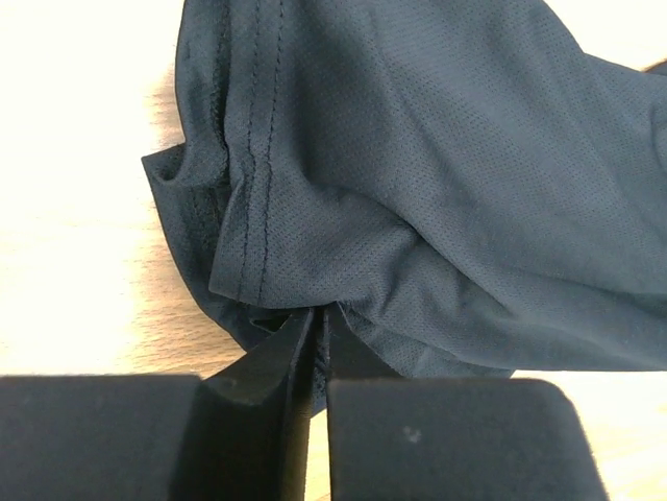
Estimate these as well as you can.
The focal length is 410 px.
Operator: Which has more distance from the camera: the spot at column 456, row 283 or the spot at column 357, row 91?
a. the spot at column 357, row 91
b. the spot at column 456, row 283
Robot: b
Operator: From the camera, how far is the spot at column 232, row 378?
a. 0.078 m
b. 0.040 m
Robot: a
Operator: Depth reading at the spot at column 242, row 210?
a. 0.124 m
b. 0.270 m
c. 0.057 m
Robot: a
Operator: Depth estimate for the spot at column 642, row 128, please.
a. 0.163 m
b. 0.479 m
c. 0.280 m
Robot: a
Operator: At what distance from the camera does the spot at column 208, row 117 appear?
a. 0.119 m
b. 0.206 m
c. 0.069 m
Robot: a
